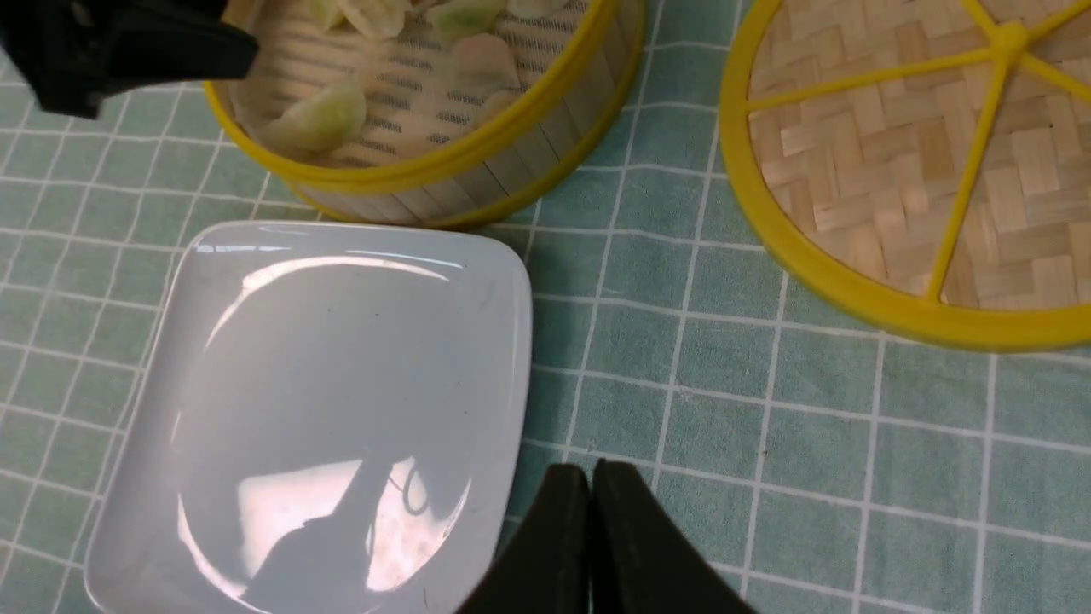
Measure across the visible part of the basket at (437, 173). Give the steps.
Actual size ≈ 22.9 cm
Edge pixels: (215, 114), (616, 114)
Size in the image = 616 − 215 = 401 px
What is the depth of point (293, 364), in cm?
45.4
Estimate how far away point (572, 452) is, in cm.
39.4
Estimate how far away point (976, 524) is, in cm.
33.6
